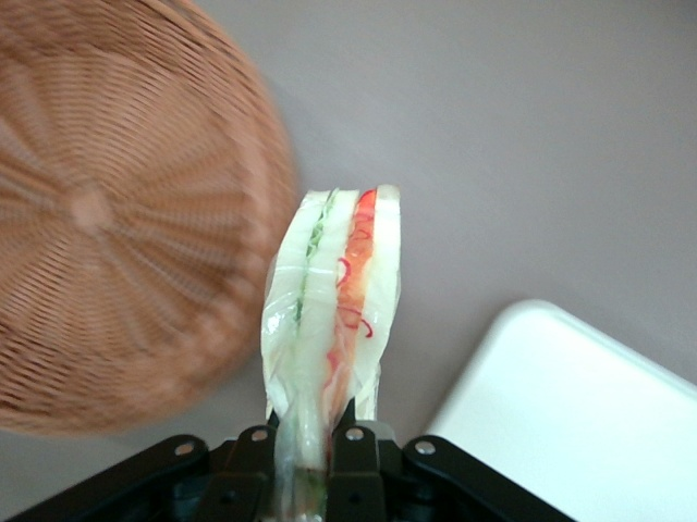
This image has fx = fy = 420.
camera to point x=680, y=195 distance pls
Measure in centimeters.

31.2

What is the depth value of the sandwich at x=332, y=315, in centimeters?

14.1

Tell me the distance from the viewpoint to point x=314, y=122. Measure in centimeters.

30.2

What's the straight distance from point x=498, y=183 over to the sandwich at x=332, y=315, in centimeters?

21.8

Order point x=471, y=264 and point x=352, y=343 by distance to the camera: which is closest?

point x=352, y=343

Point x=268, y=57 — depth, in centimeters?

29.6

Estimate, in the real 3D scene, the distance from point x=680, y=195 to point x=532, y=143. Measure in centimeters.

11.9

